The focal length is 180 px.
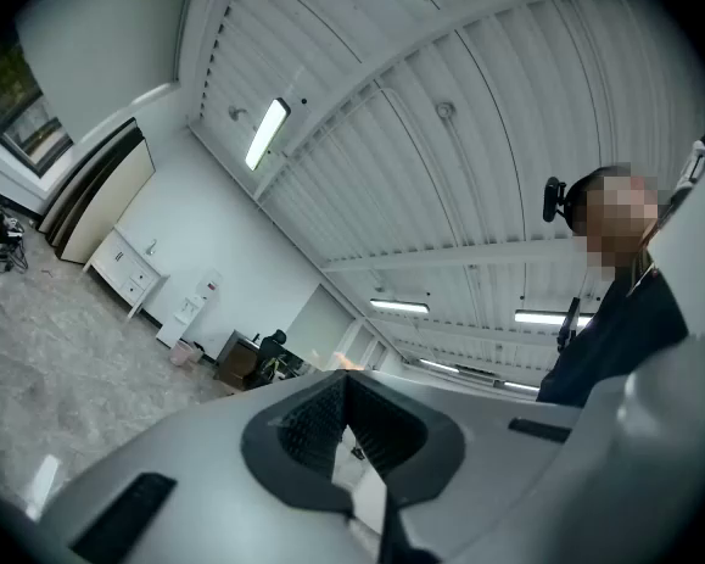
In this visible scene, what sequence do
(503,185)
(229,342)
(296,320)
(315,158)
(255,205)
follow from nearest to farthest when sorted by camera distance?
(503,185) → (315,158) → (229,342) → (255,205) → (296,320)

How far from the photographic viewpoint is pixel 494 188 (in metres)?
1.259

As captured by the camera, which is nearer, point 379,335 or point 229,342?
point 229,342

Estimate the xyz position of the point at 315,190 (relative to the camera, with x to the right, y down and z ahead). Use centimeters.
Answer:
(-49.9, -127.0, 236.7)

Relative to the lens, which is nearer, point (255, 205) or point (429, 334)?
point (255, 205)

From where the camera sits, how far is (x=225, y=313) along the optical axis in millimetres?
2761

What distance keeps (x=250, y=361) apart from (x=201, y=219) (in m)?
2.463

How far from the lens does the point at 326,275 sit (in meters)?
3.962

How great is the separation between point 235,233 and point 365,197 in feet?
7.742

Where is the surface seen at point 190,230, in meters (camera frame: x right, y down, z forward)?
(-2.633, -0.845, 2.344)

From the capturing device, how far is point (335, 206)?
2.446 metres

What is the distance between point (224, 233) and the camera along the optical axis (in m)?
2.726

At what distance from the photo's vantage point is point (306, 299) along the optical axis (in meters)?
3.834

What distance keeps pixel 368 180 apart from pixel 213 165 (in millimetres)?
2896

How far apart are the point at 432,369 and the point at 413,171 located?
18.321 ft

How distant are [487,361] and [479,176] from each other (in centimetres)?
437.2

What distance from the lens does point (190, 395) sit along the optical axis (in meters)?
1.337

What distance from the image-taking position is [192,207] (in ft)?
7.670

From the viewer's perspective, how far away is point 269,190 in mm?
2831

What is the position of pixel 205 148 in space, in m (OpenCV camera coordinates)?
(-2.640, -2.447, 2.319)

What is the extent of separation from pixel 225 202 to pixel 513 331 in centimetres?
545.8

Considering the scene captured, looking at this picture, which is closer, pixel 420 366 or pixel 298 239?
pixel 298 239

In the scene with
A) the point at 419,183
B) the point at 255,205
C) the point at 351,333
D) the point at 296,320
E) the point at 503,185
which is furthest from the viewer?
the point at 351,333
